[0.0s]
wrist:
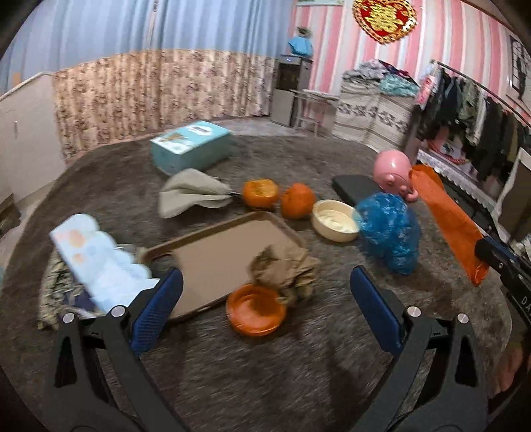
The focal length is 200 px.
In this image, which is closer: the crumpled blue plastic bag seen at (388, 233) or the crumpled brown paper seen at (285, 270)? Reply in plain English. The crumpled brown paper, I think.
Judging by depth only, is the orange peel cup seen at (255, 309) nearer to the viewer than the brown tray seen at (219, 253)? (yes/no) yes
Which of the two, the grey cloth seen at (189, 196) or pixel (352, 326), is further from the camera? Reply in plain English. I think the grey cloth seen at (189, 196).
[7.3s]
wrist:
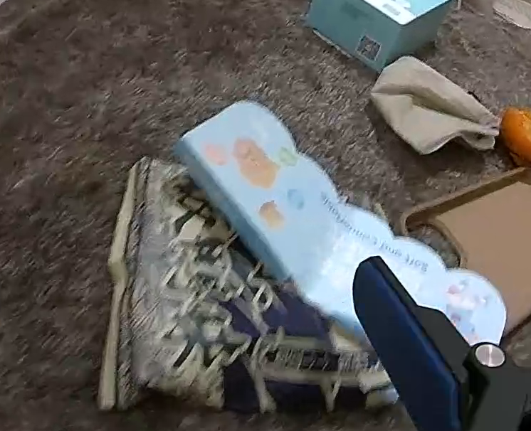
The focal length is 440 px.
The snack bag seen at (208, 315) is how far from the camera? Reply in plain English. The camera is 5.3 inches from the snack bag seen at (208, 315).
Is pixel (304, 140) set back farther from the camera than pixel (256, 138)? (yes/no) yes
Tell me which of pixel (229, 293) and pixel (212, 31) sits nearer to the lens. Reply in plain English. I'd say pixel (229, 293).
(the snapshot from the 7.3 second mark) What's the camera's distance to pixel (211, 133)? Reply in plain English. It's 6.2 inches away.
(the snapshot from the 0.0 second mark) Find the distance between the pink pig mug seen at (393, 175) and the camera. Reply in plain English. Around 11.0 inches.
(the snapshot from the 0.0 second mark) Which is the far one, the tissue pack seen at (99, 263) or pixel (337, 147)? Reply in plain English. The more distant is pixel (337, 147).
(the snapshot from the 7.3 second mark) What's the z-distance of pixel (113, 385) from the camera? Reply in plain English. Approximately 4.9 inches.
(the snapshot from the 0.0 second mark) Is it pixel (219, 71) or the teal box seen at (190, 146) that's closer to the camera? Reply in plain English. Pretty sure it's the teal box seen at (190, 146).
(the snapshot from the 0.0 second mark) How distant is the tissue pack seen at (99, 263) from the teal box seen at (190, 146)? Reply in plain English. Around 7.2 inches, point to point.
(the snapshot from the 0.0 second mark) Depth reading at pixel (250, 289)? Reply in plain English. The camera is 5.7 inches from pixel (250, 289).
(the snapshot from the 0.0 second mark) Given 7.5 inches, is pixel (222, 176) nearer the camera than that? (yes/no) no
